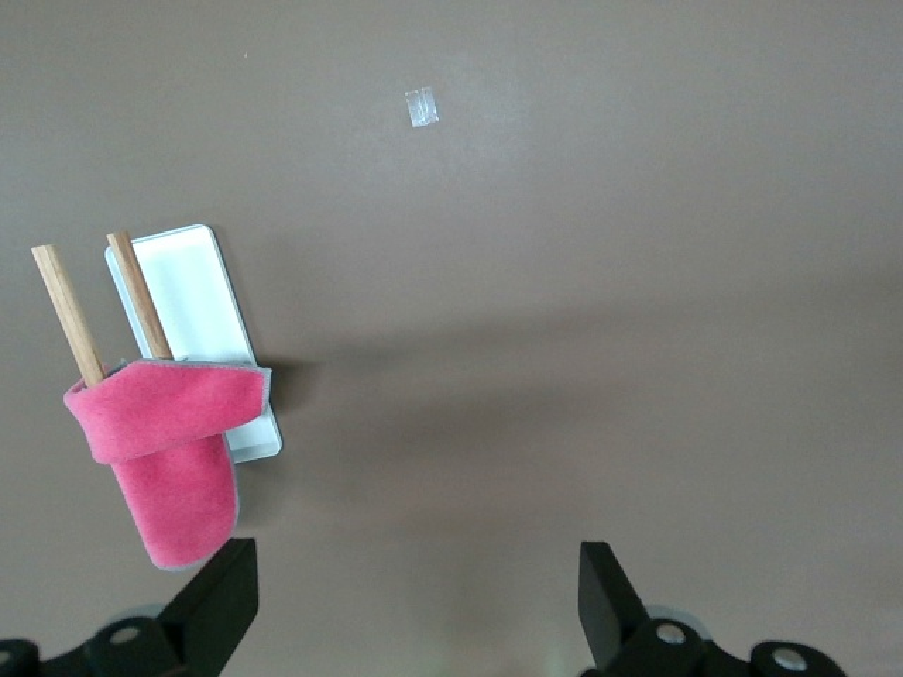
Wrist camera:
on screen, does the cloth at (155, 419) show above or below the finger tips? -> Above
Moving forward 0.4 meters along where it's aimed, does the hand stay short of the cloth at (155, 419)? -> No
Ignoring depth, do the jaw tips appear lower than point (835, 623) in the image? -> No
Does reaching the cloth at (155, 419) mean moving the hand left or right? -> Left
